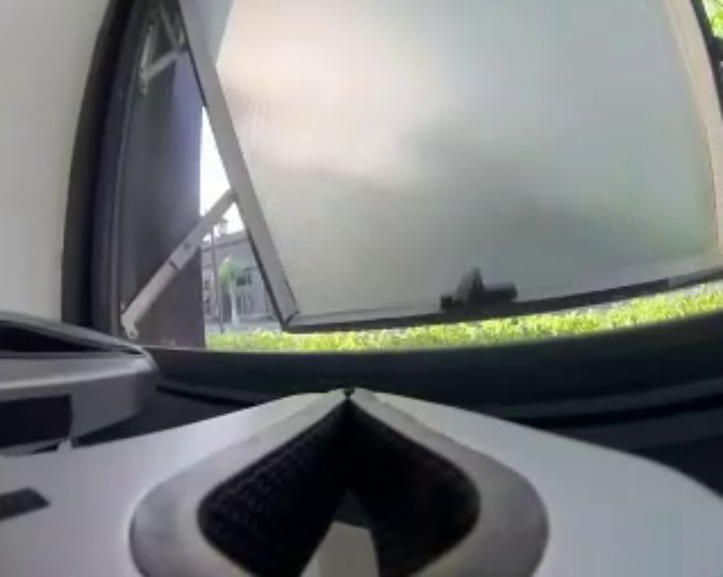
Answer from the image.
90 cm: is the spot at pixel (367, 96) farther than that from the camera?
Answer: No.
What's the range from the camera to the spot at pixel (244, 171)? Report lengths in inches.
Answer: Around 24.9 in.
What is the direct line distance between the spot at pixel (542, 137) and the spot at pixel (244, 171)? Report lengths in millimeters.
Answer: About 536 mm.
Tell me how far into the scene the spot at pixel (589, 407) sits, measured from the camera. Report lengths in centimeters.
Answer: Looks like 16.3 cm.
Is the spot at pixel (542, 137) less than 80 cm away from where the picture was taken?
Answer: Yes.
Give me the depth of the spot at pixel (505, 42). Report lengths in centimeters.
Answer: Close to 38.0 cm.
